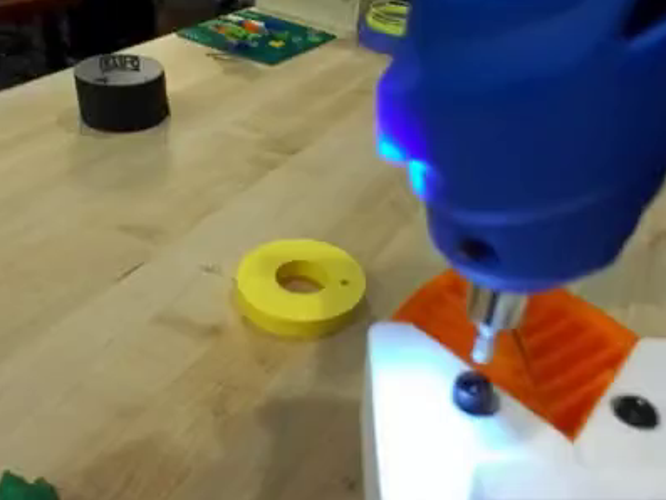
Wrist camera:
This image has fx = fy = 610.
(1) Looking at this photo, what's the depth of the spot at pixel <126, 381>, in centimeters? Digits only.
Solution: 35.6
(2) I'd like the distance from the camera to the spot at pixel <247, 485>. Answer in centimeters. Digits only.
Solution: 31.0
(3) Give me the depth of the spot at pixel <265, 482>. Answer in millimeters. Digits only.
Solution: 313
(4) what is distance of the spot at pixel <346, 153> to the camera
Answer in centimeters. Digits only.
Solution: 61.0
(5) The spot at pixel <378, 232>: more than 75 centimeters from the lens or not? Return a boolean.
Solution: False
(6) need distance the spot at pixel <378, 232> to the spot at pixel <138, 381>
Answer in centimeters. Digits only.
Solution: 23.0
